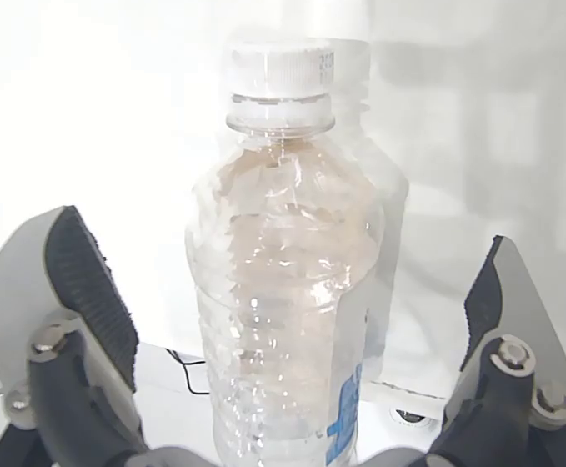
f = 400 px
> depth from camera for pixel (486, 274)
Tell me briefly.
About 4.5 inches.
> How far apart, point to point, are pixel (325, 243) and pixel (102, 213)? Answer in a sentence.
They're about 5.3 inches apart.
> What depth would a depth sensor at the camera report for pixel (465, 332)? Tell me briefly.
6.9 inches from the camera.
> Find the depth of pixel (133, 203). Tell me briefly.
7.7 inches, roughly.
